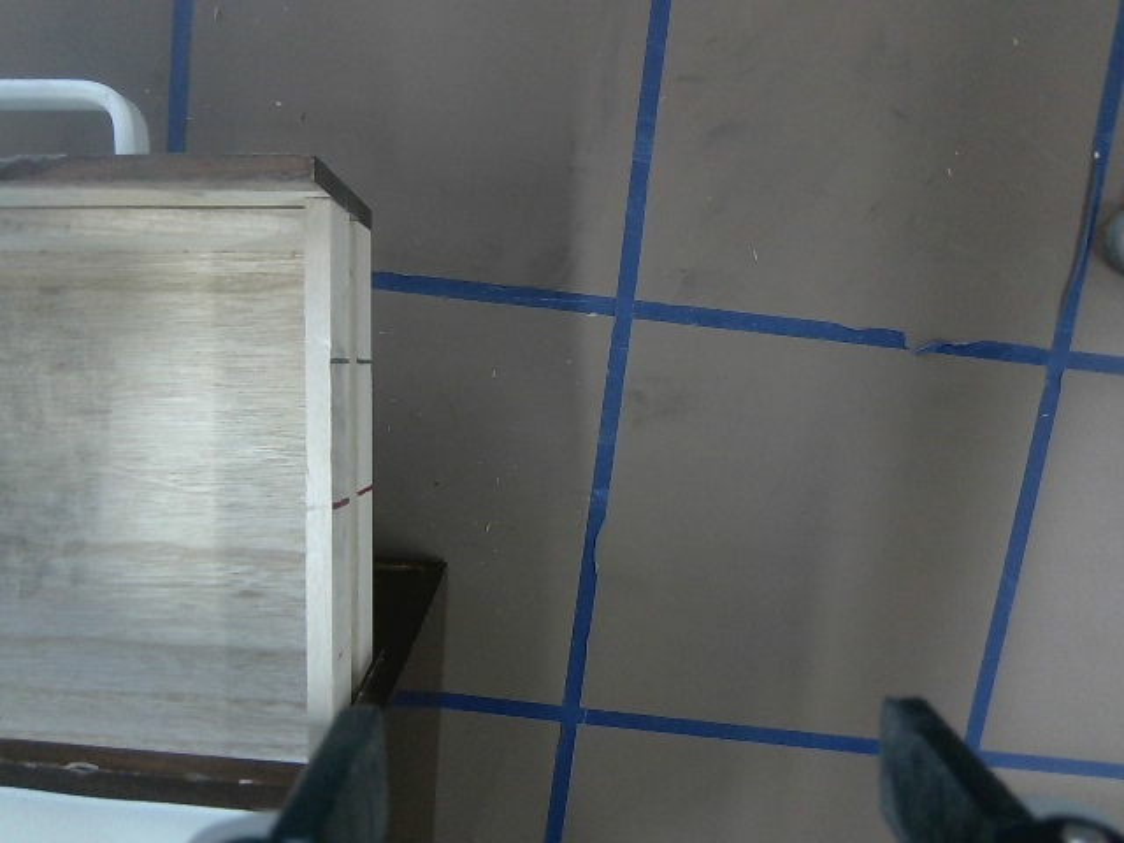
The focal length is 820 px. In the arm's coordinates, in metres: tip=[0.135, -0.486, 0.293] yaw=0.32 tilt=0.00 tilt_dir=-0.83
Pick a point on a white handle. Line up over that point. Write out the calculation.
White handle: pixel (21, 95)
Where the gripper would land: (590, 470)
Offset right in the picture ≈ -0.204 m
Offset up in the picture ≈ 0.167 m
Picture right, in the arm's axes = (cos(yaw), sin(yaw)) = (cos(0.32), sin(0.32)) = (0.949, 0.315)
Picture up, in the arm's axes = (-sin(yaw), cos(yaw)) = (-0.315, 0.949)
Move = offset right × picture right + offset up × picture up = -0.204 × (0.949, 0.315) + 0.167 × (-0.315, 0.949) = (-0.246, 0.094) m
New position = tip + move = (0.135, -0.486) + (-0.246, 0.094) = (-0.111, -0.392) m
Distance to move = √((-0.246)² + 0.094²) = 0.263 m
Lined up before moving (within 0.02 m)? 0.263 ≥ 0.02, so no
